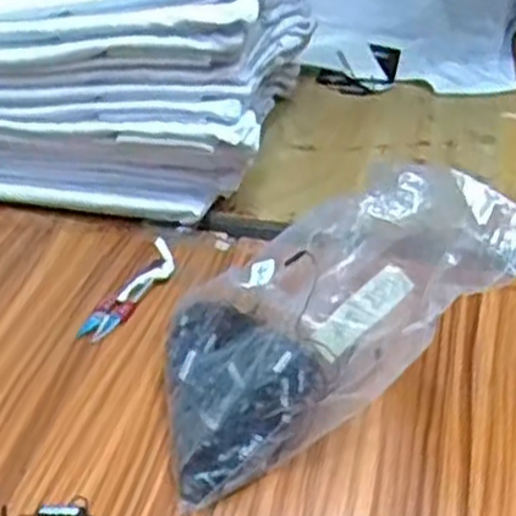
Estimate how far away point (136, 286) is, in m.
0.680
